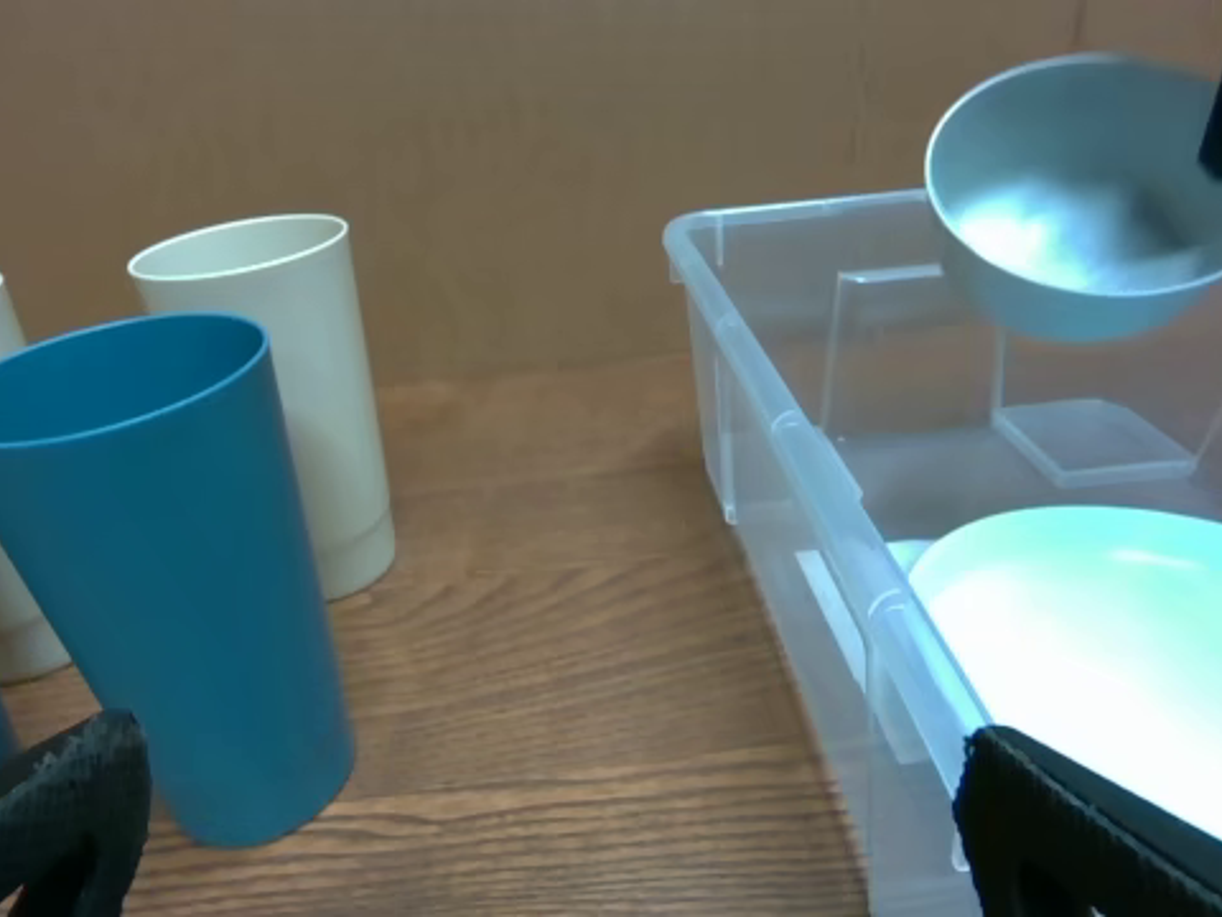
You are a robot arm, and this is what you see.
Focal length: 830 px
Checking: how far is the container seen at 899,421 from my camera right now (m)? About 0.472 m.
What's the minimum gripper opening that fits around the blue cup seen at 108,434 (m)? 0.077 m wide.
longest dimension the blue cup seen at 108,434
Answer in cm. It's about 17.8 cm long.
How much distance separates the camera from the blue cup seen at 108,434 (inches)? About 7.8 in.
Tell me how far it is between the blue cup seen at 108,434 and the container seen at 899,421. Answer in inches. It's about 16.1 in.
